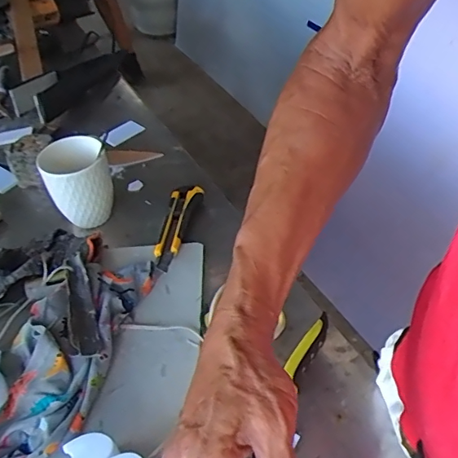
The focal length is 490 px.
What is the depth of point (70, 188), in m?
0.603
